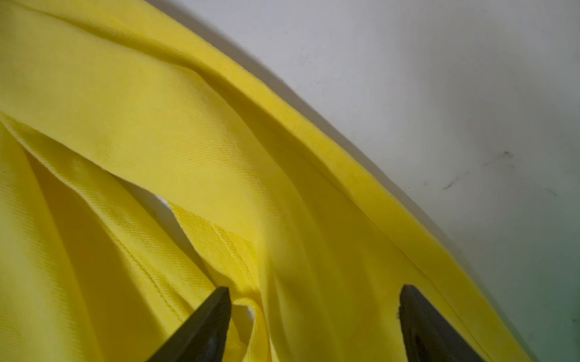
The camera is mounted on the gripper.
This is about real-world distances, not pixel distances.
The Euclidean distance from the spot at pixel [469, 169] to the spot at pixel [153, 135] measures 20 centimetres.
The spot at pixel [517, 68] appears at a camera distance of 15 centimetres.
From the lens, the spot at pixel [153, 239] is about 15 centimetres away.
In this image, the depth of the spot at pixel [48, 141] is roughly 14 centimetres.
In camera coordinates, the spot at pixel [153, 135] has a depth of 13 centimetres.
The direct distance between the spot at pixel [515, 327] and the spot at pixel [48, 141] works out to 32 centimetres.
